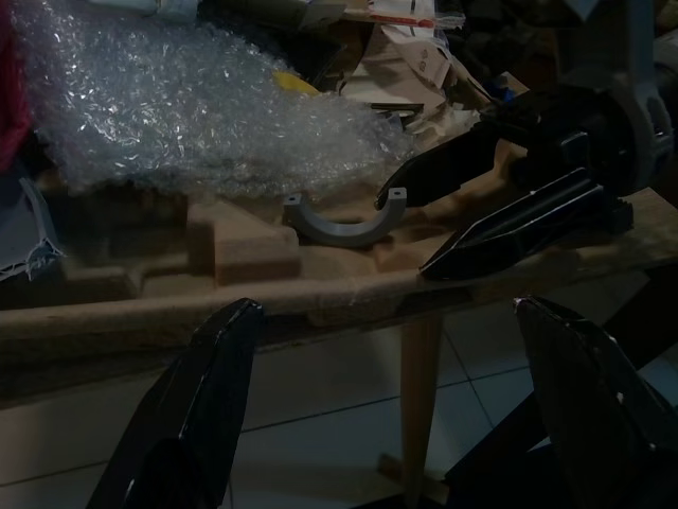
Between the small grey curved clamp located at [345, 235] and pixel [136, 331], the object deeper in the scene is the small grey curved clamp located at [345, 235].
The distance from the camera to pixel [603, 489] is 7.2 centimetres.
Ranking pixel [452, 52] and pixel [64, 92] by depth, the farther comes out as pixel [452, 52].
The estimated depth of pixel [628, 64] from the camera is 18.8 centimetres.
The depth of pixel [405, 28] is 33.0 centimetres.
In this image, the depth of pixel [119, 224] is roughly 21.8 centimetres.
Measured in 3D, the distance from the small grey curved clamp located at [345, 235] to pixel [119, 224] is 11.7 centimetres.
